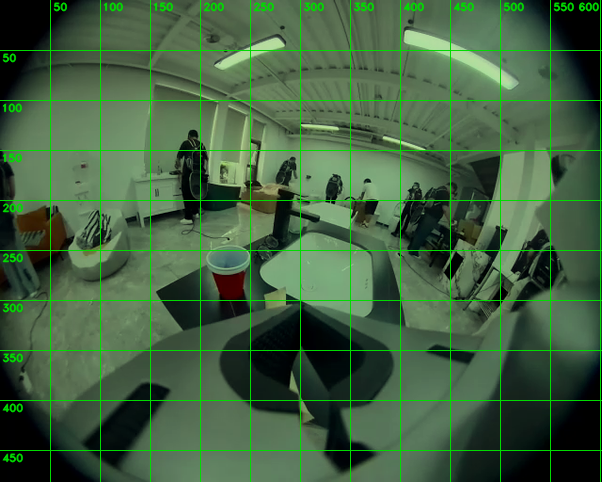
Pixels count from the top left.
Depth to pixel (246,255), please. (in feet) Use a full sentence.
Along the camera's viewing axis, pixel (246,255) is 0.9ft out.

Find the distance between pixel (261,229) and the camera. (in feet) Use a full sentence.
The distance between the lens and pixel (261,229) is 8.1ft.

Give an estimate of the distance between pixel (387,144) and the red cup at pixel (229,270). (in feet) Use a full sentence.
The real-world distance between pixel (387,144) and the red cup at pixel (229,270) is approximately 17.7ft.

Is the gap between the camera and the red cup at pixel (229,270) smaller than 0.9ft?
Yes

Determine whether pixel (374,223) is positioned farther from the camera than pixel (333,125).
Yes

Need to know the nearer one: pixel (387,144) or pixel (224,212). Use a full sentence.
Of pixel (387,144) and pixel (224,212), nearest the camera position is pixel (224,212).

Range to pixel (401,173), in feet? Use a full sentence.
From the lens, pixel (401,173) is about 12.4ft away.

